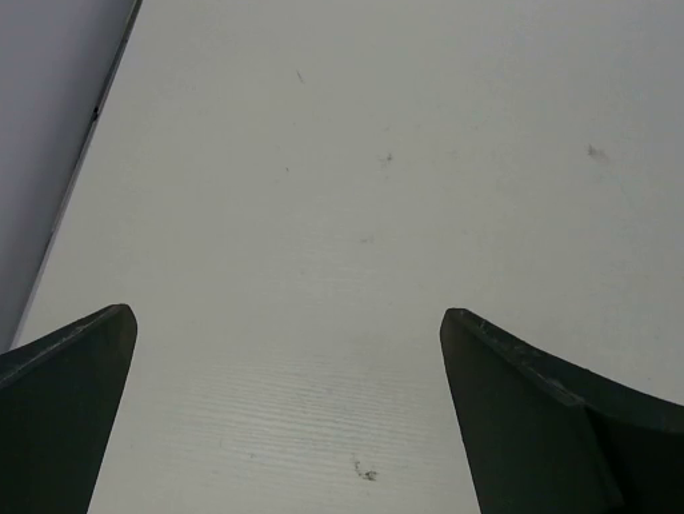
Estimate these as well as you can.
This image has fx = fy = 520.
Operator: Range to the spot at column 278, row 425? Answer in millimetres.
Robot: 380 millimetres.
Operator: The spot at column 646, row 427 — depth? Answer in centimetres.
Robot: 6.6 centimetres.
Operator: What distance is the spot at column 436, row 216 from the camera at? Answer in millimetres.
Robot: 462 millimetres.
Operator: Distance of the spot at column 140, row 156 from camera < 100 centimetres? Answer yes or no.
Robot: Yes.
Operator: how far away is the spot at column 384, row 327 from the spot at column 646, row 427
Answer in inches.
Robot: 13.9 inches.
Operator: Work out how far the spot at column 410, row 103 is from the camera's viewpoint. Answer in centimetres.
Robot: 51.9 centimetres.
